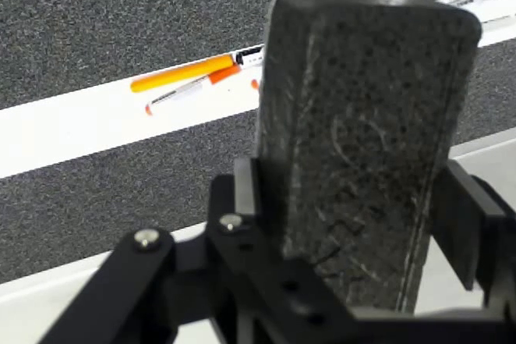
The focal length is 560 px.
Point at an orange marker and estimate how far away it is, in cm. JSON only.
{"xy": [220, 62], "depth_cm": 72.7}
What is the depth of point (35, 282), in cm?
58.2
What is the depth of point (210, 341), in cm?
51.9
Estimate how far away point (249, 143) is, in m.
1.866
